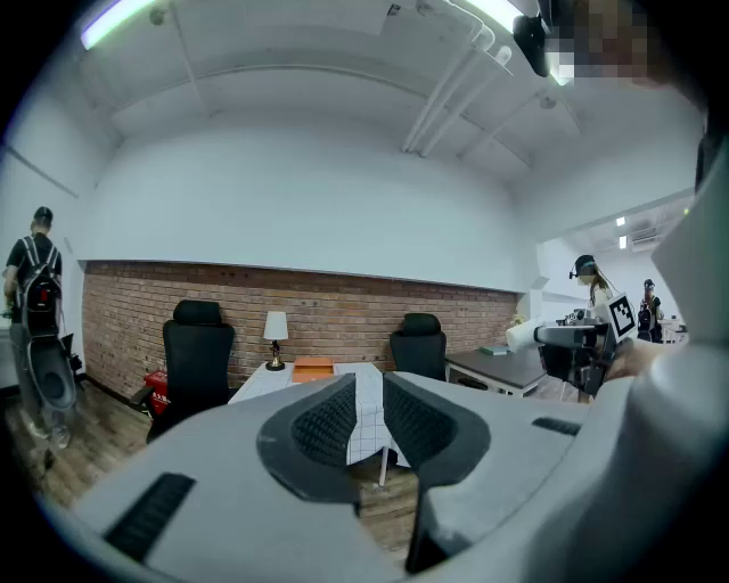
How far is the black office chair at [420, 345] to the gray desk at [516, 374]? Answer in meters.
0.745
